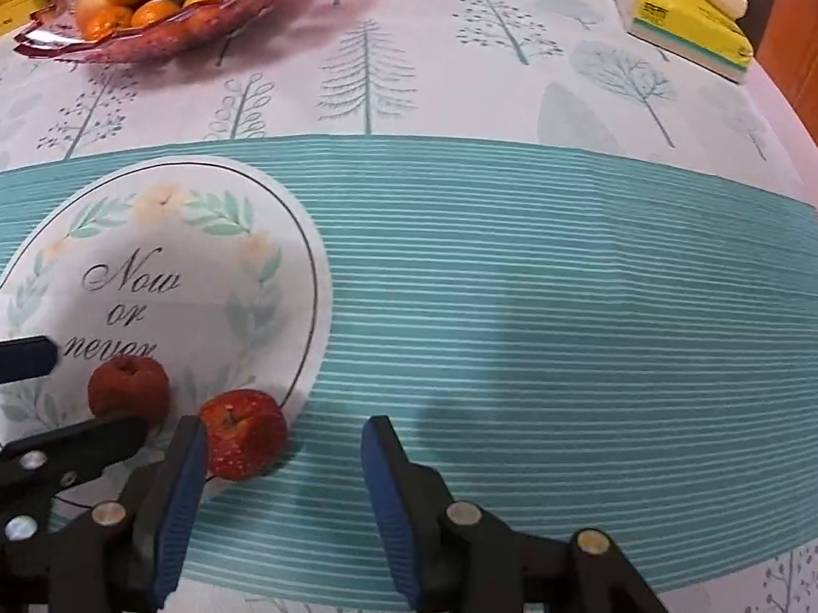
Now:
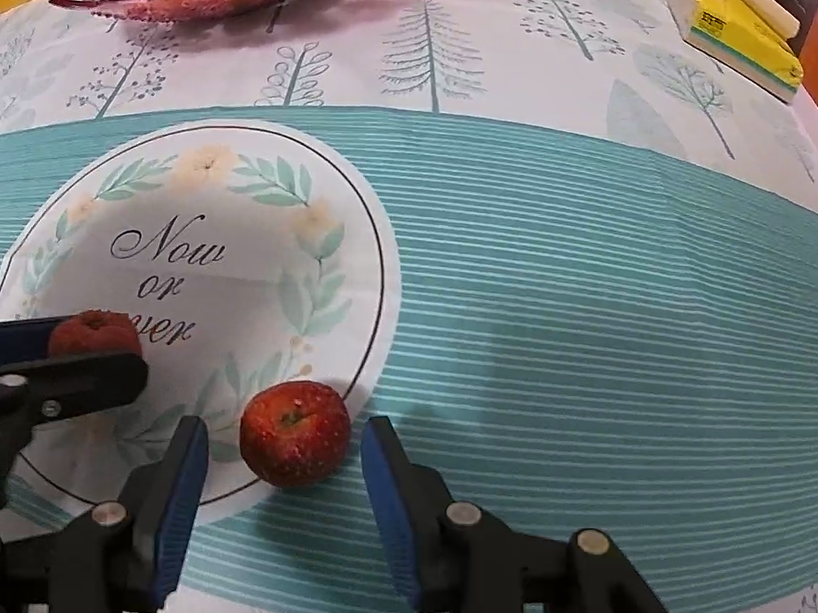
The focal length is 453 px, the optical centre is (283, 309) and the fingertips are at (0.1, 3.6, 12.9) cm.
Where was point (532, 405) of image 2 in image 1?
[458, 400]
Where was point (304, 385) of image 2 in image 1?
[243, 393]
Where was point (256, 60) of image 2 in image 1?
[205, 96]
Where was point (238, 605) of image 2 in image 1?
[203, 585]
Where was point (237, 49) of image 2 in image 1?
[189, 84]
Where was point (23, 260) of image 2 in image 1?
[7, 296]
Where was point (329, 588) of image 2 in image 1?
[281, 568]
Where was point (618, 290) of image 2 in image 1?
[544, 288]
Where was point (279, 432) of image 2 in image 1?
[221, 432]
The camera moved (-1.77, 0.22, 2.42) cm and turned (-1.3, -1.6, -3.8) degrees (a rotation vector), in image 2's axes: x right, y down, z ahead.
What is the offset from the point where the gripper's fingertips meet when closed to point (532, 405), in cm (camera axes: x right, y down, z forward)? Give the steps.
Match in image 1: (458, 400)
Lens distortion: too large to triangulate
Depth by eye ≈ 13.9 cm
Right of the camera ≈ 8.7 cm
Down from the camera ≈ 3.4 cm
From the fingertips = (right, down, depth) - fingertips = (8.7, 3.4, 13.9) - (0.1, 3.6, 12.9) = (8.6, -0.2, 1.0) cm
Between the fingers? no
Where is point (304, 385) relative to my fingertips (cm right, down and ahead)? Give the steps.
Match in image 1: (243, 393)
Lens distortion: small
Corrected for the turn = (243, 393) rotated by (1.3, 1.6, 3.8) degrees = (251, 380)
Parallax in x = 251 - 304 = -53 px
Pixels from centre = 251 - 283 = -32 px
Depth = (focal length * move right - pixels from centre * move ahead) / parallax = (453 * (-1.77) - (-32) * 2.42) / (-53) = (-801.81 - (-77.44)) / (-53) = -724.37 / (-53) = 13.7 cm
Right of the camera = (x - centre x) * depth / focal length = (304 - 283) * 13.7 / 453 = 0.6 cm
Down from the camera = (y - centre y) * depth / focal length = (385 - 309) * 13.7 / 453 = 2.3 cm
From the fingertips = (right, down, depth) - fingertips = (0.6, 2.3, 13.7) - (0.1, 3.6, 12.9) = (0.5, -1.3, 0.8) cm
Between the fingers? maybe
